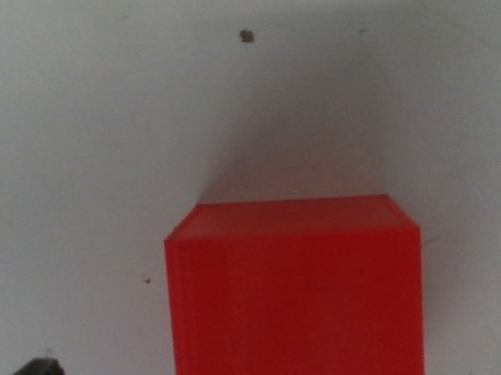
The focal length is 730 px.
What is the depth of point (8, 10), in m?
0.179
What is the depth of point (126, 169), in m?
0.186
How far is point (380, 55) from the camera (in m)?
0.179
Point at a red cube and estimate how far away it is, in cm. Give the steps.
Position in the image: (293, 271)
Endpoints: (174, 345), (421, 328)
Apparent span = √((421 - 174)² + (345 - 328)²) = 248 px
Physical span ≈ 5.0 cm
Distance from the camera = focal length · physical span / apparent span = 730 · 5.0 / 248 = 14.7 cm
